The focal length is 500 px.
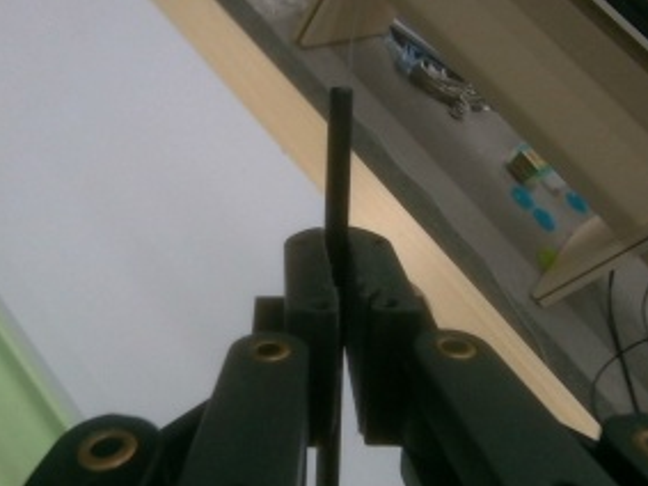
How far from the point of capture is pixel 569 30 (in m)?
1.165

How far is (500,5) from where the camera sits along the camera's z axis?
48.91 inches

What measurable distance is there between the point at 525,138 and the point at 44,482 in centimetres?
142.0

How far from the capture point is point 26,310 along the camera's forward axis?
0.226 meters

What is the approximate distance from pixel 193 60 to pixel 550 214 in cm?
152.6

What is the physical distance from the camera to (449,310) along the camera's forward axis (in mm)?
393

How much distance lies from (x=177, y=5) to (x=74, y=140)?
0.214 metres

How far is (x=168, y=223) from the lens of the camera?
0.294 meters

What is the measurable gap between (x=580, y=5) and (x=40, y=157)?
48.25 inches

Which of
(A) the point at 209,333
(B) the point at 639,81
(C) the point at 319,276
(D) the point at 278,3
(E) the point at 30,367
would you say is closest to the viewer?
(C) the point at 319,276

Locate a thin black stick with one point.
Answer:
[335, 154]

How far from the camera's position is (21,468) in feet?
0.627

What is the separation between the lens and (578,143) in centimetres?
124.7

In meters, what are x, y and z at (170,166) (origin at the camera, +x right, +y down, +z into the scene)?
(-0.101, -0.050, 0.318)

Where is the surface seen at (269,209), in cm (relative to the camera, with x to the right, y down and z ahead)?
(-3.8, -2.3, 34.0)

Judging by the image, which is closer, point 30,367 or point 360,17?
point 30,367

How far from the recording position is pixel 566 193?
5.720ft

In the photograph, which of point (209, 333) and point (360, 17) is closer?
point (209, 333)
